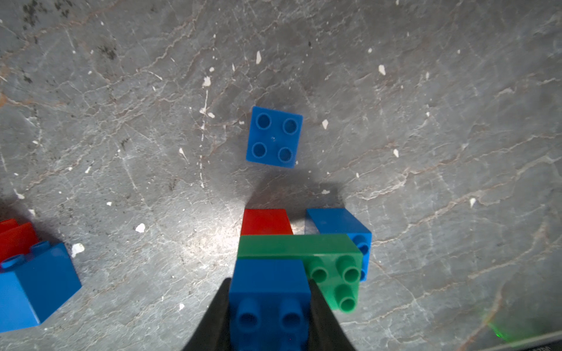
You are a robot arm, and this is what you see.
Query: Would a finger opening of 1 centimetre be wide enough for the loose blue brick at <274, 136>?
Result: No.
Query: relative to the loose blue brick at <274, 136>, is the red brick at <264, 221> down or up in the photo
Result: Down.
